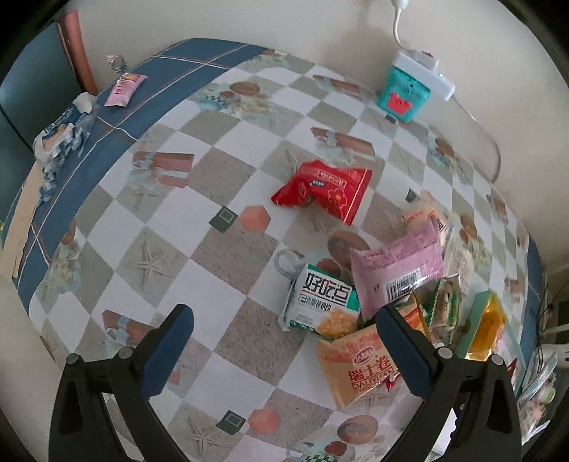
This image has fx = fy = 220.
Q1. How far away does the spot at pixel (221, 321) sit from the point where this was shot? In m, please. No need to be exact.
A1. 0.18 m

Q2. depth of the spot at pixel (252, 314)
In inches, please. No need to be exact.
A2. 8 in

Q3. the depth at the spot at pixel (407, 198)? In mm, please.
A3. 258 mm

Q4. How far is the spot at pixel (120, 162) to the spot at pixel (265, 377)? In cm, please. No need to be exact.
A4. 31 cm

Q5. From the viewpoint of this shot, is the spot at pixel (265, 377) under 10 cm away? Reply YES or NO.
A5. NO

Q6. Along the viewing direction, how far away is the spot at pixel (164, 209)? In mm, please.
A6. 209 mm

